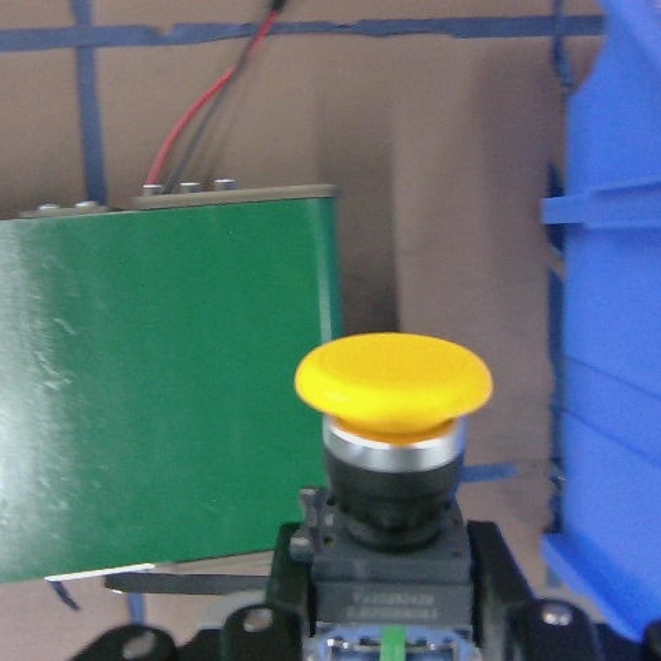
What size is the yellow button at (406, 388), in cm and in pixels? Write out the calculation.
Actual size ≈ 4.2 cm
Edge pixels: (296, 388), (492, 388)
Size in the image = 492 - 296 = 196 px
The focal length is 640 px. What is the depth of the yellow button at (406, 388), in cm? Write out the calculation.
Distance = focal length × actual size / size in the image = 640 × 4.2 / 196 = 13.7 cm
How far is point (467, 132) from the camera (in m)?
0.35
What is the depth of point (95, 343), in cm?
27.6
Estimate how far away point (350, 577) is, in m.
0.13
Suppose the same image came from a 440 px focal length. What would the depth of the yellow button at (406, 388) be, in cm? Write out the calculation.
Distance = focal length × actual size / size in the image = 440 × 4.2 / 196 = 9.4 cm
